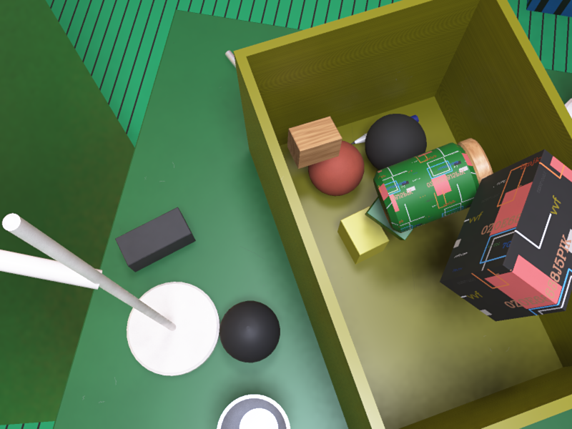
Input: Give me the range from the camera to the point at (525, 259). [centimeters] Just the number.
Output: 44.3
Input: The ball at pixel (249, 331) and the jar at pixel (431, 184): distance (centimeters)? Just the number.
Output: 23.8
Input: For this photo, is the point at (110, 56) or the ball at pixel (249, 331) closer to the camera?
Output: ball at pixel (249, 331)
Input: distance the point at (525, 259) and the block at pixel (155, 239)
[centimeters] Just the number.
Output: 40.5
